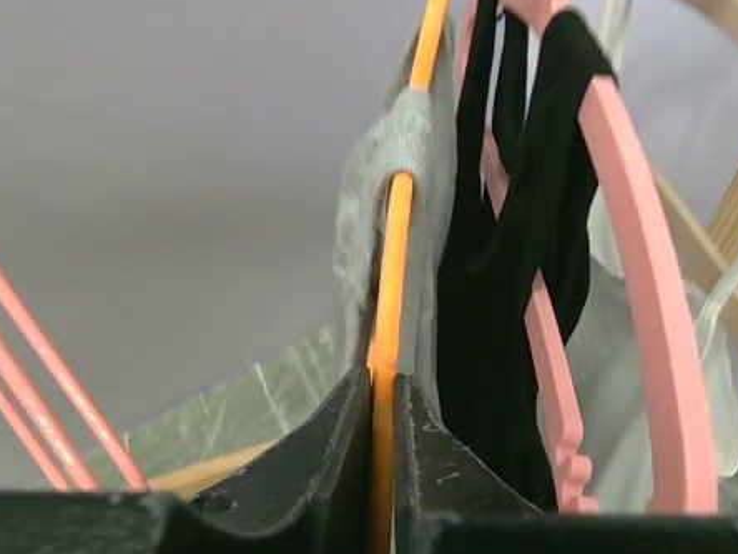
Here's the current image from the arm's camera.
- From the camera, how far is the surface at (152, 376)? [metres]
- Approximately 0.631 metres.
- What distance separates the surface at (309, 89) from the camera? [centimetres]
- Approximately 57.6 centimetres.
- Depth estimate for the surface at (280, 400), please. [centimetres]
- Approximately 68.4 centimetres.
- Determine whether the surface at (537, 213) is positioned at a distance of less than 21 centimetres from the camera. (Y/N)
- N.
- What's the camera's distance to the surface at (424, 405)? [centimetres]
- Approximately 12.0 centimetres.
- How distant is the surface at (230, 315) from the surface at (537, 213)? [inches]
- Approximately 17.3 inches.
